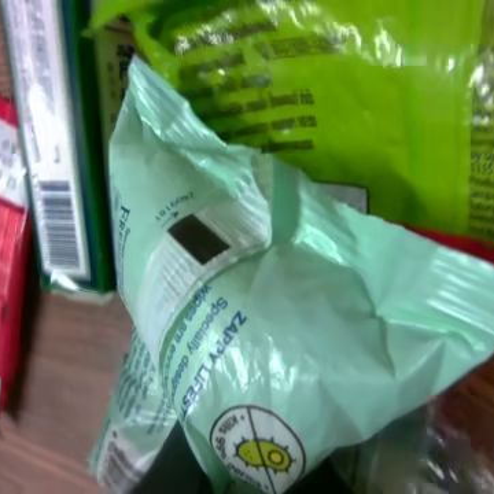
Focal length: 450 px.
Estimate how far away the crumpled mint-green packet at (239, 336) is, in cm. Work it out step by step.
True size ≈ 4.4 cm
Endpoints: (185, 433), (323, 189)
Size in pixels = √((323 - 185)² + (433 - 189)²) = 280 px
Depth = focal length × true size / size in pixels = 450 × 4.4 / 280 = 7.1 cm
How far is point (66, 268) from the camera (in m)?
0.120
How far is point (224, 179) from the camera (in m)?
0.079
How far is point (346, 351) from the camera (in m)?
0.062
